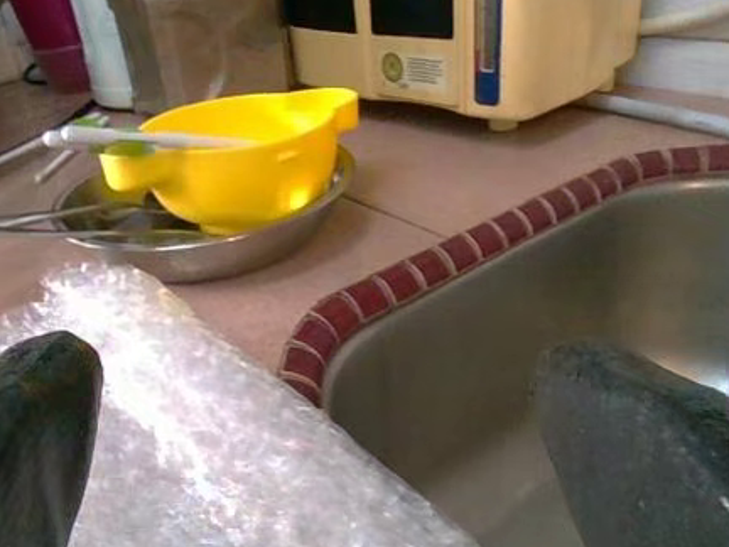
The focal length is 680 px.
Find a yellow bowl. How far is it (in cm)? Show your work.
Location: (220, 189)
Edges: (112, 187), (336, 146)
Apparent size = sqrt((336 - 112)**2 + (187 - 146)**2) = 228 px
Physical size ~ 11.4 cm
Distance = focal length * physical size / apparent size = 680 * 11.4 / 228 = 34.0 cm
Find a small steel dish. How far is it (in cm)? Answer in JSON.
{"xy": [216, 257], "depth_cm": 31.5}
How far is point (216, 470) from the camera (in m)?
0.172
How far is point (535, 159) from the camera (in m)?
0.405
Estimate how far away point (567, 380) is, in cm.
9.1
